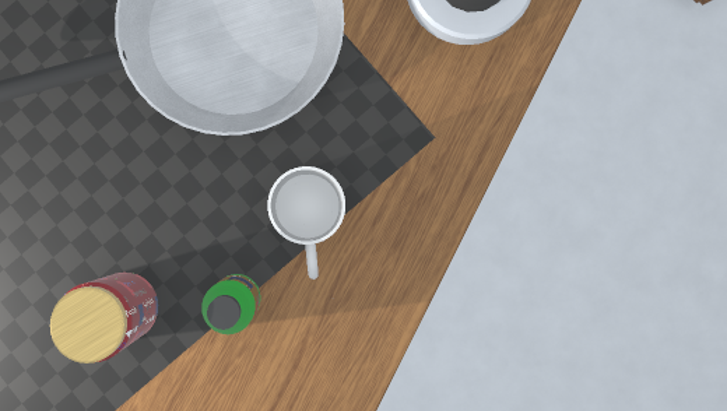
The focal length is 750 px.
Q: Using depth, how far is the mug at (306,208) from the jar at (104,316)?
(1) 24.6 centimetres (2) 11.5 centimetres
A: 1
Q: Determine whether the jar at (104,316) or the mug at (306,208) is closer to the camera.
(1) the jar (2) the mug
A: 1
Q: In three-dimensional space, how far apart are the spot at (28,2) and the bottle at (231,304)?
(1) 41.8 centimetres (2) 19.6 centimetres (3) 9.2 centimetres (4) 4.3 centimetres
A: 1
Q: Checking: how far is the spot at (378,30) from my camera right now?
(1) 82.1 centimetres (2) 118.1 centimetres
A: 1
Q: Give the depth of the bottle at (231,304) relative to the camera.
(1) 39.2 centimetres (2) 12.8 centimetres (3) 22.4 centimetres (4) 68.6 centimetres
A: 4
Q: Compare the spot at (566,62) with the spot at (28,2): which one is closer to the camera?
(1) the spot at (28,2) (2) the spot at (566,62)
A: 1
